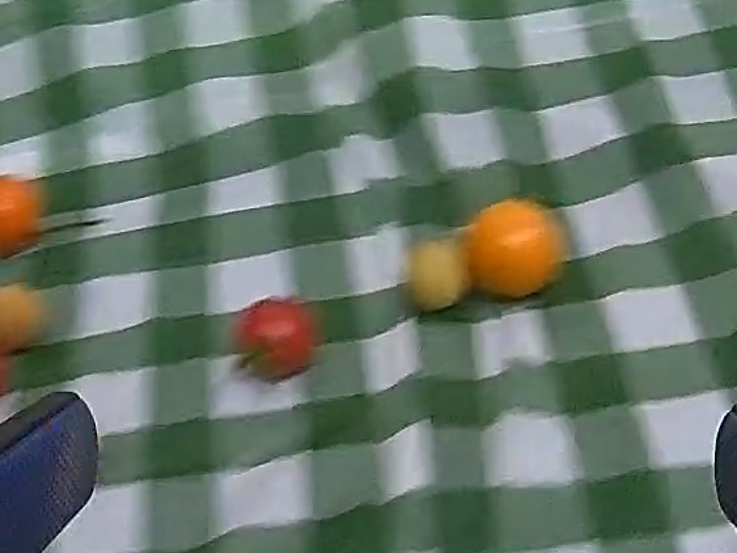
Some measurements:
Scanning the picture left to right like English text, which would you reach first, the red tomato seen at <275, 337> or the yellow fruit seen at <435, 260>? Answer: the red tomato
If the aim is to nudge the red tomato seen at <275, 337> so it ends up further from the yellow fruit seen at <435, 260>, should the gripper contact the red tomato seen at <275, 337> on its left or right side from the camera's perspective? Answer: right
